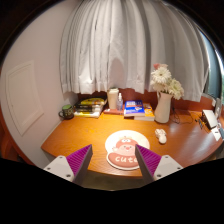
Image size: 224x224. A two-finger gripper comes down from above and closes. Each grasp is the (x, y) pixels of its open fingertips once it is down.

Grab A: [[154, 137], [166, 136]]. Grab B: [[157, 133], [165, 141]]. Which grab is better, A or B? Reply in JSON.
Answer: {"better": "A", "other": "too_narrow"}

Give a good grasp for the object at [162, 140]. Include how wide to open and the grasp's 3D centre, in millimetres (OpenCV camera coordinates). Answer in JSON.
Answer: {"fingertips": [[154, 136], [166, 137]], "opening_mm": 80, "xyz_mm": [278, 145, 432]}

